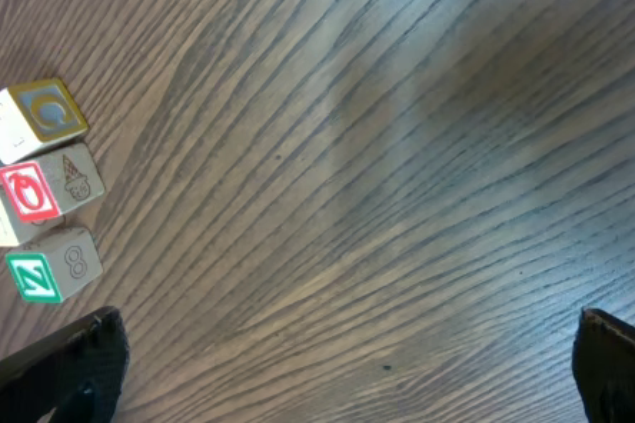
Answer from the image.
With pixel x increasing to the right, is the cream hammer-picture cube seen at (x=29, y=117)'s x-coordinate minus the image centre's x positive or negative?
negative
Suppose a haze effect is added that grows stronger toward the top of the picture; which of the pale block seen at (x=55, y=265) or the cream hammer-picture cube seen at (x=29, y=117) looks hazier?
the cream hammer-picture cube
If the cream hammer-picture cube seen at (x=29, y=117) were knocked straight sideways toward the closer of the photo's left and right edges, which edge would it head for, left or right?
left
